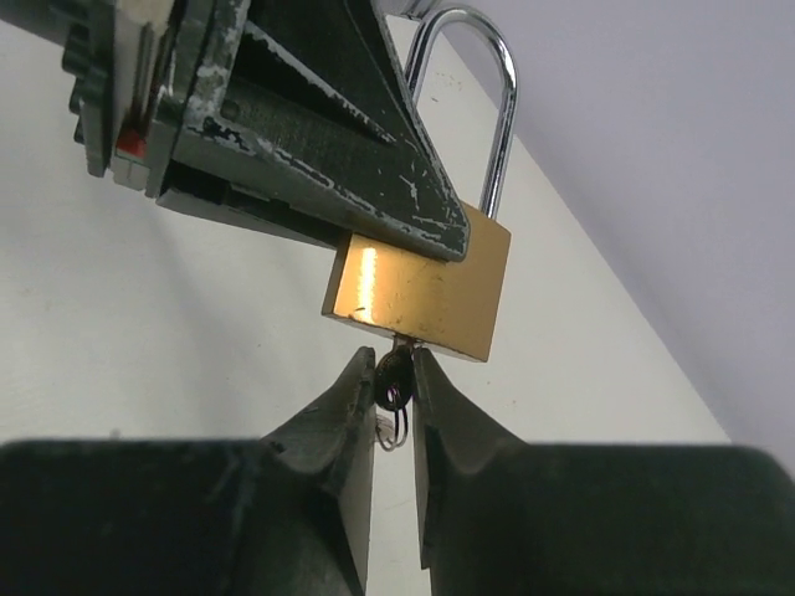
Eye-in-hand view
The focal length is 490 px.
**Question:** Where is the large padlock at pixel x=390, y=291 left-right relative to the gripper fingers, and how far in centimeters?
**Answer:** Just about 0.1 cm left.

